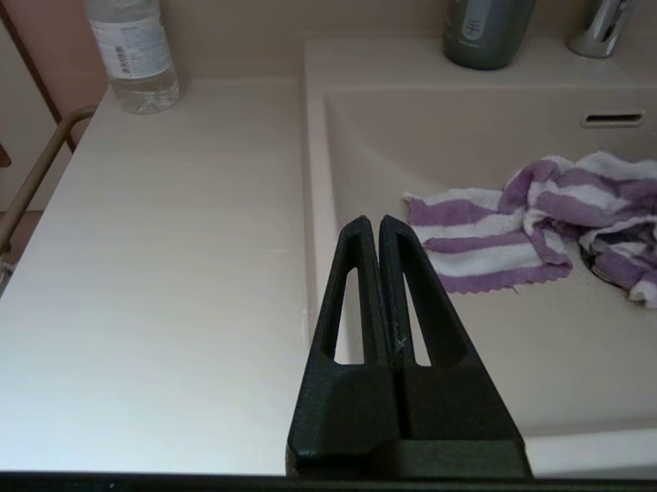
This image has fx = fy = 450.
- From where this photo was taken, how far away is the chrome drain plug @ (590, 263)?
a) 856mm
b) 3305mm
c) 1682mm
d) 436mm
- d) 436mm
- the depth at the counter @ (170, 239)?
a) 366mm
b) 186mm
- a) 366mm
- From this vantage point, how far off is the spot at pixel (16, 221)?
a) 111mm
b) 418mm
c) 57mm
d) 215mm
- b) 418mm
- Estimate, in the real 3D scene, the distance from the counter @ (170, 239) to the chrome drain plug @ (590, 263).
a) 397mm
b) 807mm
- a) 397mm
